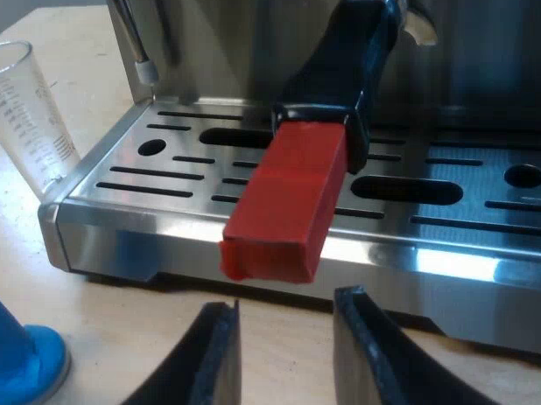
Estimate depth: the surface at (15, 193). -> Roughly 0.442 meters.
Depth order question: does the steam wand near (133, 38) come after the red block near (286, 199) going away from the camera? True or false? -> True.
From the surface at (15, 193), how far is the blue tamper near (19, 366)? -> Roughly 0.201 meters.
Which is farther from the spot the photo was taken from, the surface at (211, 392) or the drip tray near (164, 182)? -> The drip tray near (164, 182).
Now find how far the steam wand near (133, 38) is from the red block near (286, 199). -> Roughly 0.261 meters.
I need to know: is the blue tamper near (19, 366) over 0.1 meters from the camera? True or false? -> True.
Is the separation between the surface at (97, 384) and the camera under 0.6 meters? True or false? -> True.
